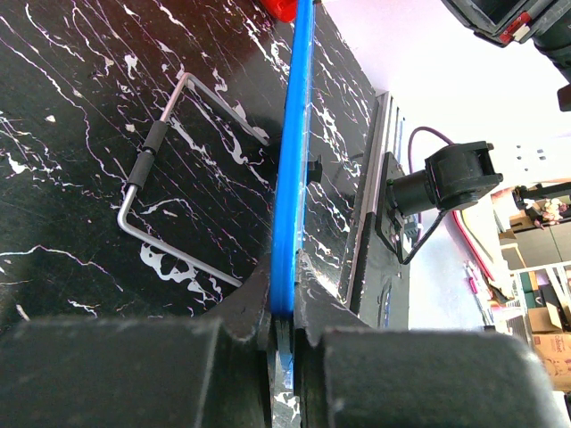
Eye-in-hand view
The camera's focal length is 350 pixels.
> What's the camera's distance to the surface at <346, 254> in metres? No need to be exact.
0.42 m
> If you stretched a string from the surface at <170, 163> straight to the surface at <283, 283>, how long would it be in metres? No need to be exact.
0.20 m
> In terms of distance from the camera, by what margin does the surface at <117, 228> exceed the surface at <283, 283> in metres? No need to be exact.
0.12 m
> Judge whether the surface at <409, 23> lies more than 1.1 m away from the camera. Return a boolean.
False
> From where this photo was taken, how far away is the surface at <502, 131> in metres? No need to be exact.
0.77 m
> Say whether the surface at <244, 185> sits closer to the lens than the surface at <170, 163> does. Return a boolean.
False
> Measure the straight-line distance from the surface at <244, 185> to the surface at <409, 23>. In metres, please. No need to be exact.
0.54 m
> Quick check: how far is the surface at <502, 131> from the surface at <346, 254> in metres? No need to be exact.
0.59 m
